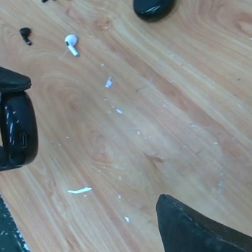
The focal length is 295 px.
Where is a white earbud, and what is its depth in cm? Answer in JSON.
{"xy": [70, 45], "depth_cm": 39.5}
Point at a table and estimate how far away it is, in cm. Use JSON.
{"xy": [206, 120], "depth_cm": 29.1}
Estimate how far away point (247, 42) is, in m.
0.281
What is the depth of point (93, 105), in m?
0.371
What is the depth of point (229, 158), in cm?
27.4
